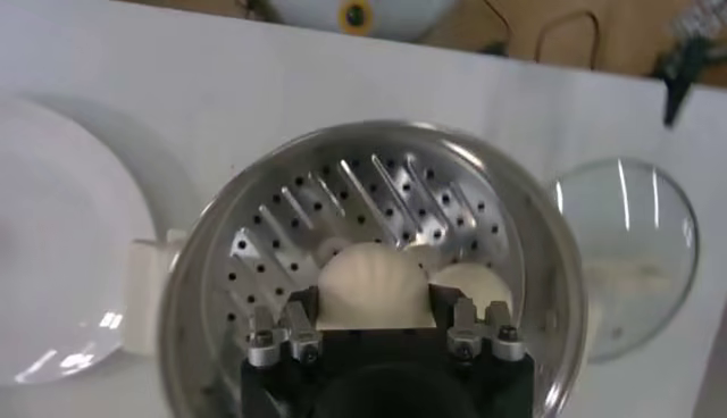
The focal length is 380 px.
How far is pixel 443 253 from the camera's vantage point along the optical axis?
0.330 meters

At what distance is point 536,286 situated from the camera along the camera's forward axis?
12.66 inches

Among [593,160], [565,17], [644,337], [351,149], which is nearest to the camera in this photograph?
[351,149]

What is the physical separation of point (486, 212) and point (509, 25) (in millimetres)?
1193

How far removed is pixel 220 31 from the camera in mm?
403

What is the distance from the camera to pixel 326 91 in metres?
0.430

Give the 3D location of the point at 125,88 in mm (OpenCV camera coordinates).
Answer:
(-261, -138, 402)

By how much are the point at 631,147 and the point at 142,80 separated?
0.606 metres

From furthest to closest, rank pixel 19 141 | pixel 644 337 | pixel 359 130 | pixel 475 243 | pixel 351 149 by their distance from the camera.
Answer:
pixel 644 337 → pixel 19 141 → pixel 475 243 → pixel 351 149 → pixel 359 130

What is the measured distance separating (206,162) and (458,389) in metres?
0.386

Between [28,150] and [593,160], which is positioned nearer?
[28,150]

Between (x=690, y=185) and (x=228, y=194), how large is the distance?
0.612m

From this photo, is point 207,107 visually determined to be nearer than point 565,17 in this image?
Yes

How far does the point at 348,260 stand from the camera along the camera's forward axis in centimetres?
23.3

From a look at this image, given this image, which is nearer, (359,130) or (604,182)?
(359,130)

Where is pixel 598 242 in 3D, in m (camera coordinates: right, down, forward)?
(0.321, 0.037, 0.513)

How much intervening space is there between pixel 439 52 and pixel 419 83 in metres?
0.041

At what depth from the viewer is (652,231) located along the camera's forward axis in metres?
0.523

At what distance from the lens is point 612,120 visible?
484mm

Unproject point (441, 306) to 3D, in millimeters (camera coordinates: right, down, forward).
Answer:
(43, 51, 212)

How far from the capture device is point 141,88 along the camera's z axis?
404 mm

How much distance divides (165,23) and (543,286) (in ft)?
1.498

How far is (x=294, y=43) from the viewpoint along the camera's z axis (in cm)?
41.5
